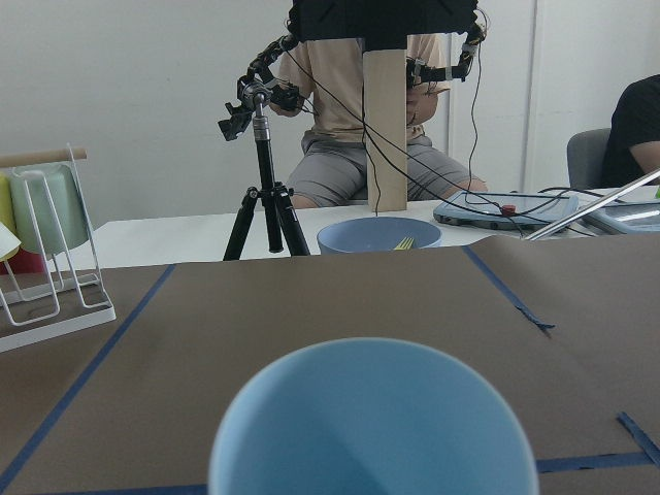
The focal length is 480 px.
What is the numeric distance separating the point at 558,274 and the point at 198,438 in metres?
0.43

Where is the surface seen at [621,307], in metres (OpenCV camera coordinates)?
(0.283, 0.056, 0.466)

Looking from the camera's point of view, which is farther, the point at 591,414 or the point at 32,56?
the point at 32,56

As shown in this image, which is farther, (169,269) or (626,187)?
(626,187)

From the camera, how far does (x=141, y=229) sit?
3.981 ft

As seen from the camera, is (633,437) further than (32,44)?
No

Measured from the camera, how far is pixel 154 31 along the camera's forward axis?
2.22 metres

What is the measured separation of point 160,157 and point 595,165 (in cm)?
192.1

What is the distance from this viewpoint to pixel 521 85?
244.1cm

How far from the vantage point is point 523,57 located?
2.40 m

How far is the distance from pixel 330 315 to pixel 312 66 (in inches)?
51.88

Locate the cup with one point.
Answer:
(370,422)

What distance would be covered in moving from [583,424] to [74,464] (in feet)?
1.09

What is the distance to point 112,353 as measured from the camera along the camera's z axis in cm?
43.9

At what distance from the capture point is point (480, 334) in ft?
1.42

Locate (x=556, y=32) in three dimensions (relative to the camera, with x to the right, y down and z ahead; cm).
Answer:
(112.2, -108.3, 237.5)

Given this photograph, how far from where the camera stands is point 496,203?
110.0 centimetres

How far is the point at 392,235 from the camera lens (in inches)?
32.63
